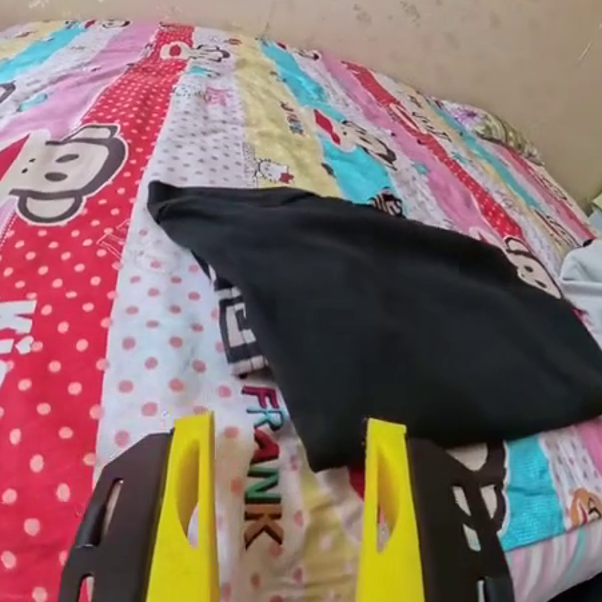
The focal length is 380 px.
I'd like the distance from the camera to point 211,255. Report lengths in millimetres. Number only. 280
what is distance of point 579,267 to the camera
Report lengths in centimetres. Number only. 53.3
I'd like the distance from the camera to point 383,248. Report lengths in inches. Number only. 13.9
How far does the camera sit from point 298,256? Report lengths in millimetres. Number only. 300
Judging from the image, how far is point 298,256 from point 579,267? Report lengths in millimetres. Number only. 508
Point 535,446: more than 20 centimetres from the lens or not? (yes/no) yes
